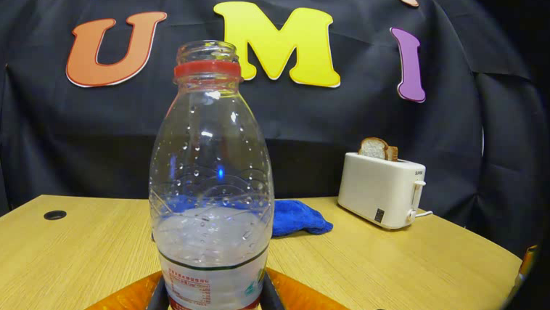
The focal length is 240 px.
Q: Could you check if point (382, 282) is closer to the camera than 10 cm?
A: no
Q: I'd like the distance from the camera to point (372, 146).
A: 54.2 cm
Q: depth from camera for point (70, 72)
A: 38.0 cm
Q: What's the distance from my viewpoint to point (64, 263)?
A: 17.5 cm
